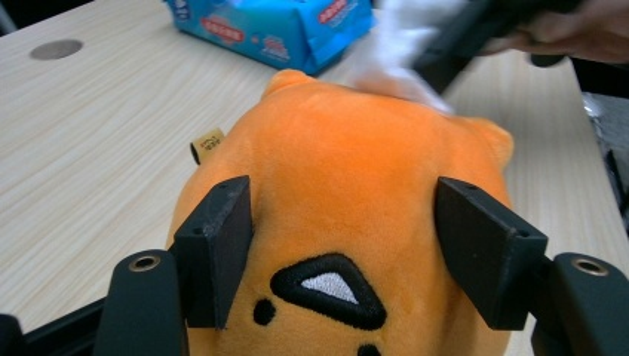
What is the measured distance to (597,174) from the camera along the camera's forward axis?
225 mm

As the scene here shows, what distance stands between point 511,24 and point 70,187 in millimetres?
262

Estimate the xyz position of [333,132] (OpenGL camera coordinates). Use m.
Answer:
(0.006, 0.014, -0.096)

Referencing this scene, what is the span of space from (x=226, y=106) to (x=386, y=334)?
238 millimetres

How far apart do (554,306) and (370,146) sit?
5.6cm

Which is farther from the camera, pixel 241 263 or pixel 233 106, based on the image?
pixel 233 106

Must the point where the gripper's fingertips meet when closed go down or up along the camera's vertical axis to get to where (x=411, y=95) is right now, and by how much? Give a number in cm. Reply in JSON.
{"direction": "up", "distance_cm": 3.8}

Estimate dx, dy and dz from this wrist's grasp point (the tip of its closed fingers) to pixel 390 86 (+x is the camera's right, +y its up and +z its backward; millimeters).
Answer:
(17, 40, 0)

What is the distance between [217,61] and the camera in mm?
326

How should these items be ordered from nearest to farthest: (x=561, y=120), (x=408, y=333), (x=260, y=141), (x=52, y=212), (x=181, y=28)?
(x=408, y=333) → (x=260, y=141) → (x=52, y=212) → (x=561, y=120) → (x=181, y=28)

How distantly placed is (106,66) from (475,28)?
34.0 centimetres

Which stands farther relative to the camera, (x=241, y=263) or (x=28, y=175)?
(x=28, y=175)

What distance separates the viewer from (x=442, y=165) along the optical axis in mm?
97

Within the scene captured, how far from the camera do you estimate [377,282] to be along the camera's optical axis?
0.273ft

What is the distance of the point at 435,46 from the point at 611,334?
10.3cm

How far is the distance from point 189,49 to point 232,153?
0.967 ft

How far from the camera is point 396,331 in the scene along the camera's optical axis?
8.0 centimetres

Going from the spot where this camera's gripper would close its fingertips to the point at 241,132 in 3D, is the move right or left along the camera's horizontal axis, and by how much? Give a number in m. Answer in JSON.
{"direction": "left", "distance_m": 0.035}

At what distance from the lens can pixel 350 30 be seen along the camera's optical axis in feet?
1.045

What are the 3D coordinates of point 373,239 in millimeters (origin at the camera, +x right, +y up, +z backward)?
(16, -16, -86)

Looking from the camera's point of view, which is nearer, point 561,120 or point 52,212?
point 52,212

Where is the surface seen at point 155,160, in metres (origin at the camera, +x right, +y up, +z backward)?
(-0.114, 0.012, -0.229)

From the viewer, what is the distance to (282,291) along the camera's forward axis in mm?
84

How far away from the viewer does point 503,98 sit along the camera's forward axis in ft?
0.943

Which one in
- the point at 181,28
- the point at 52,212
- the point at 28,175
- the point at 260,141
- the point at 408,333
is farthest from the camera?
the point at 181,28

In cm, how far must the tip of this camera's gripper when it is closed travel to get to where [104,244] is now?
15.0

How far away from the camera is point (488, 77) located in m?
0.311
